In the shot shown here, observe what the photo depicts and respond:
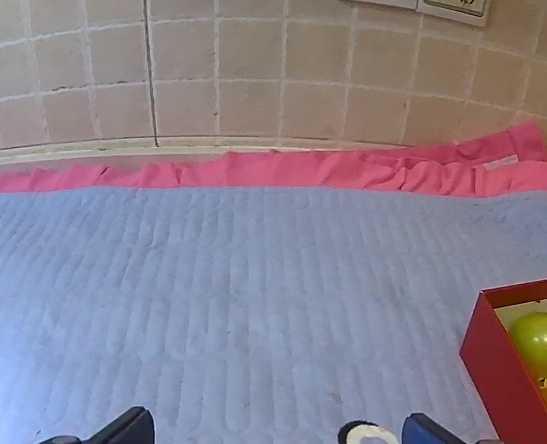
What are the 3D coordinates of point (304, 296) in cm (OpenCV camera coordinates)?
(2.6, 6.2, 38.1)

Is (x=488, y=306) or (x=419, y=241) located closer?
(x=488, y=306)

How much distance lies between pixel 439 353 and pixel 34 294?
347 mm

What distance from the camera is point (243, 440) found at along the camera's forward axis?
0.266m

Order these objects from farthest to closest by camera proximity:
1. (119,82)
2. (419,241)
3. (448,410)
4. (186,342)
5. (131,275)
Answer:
(119,82), (419,241), (131,275), (186,342), (448,410)

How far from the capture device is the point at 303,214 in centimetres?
47.9

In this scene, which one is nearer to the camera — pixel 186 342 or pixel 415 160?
pixel 186 342

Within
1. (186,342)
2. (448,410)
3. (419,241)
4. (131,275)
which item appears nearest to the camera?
(448,410)

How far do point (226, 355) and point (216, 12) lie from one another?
0.367 metres

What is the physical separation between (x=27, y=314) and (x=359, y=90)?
42.4 centimetres

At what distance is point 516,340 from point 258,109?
38.3 cm

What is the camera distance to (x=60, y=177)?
20.74 inches

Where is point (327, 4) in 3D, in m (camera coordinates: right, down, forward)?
(0.057, -0.243, 0.470)

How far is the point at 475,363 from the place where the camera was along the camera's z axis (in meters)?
0.305

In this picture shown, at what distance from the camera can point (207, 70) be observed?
516 mm

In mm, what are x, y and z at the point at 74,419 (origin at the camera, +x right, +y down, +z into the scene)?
(-136, 128, 271)

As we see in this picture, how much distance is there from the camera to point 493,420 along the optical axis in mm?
274

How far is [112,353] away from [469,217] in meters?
0.393

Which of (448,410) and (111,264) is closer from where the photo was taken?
(448,410)

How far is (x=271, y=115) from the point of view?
0.550 m

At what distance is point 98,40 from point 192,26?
0.372ft

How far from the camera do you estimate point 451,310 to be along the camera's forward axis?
1.215 ft

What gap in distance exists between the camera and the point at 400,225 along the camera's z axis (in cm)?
46.8
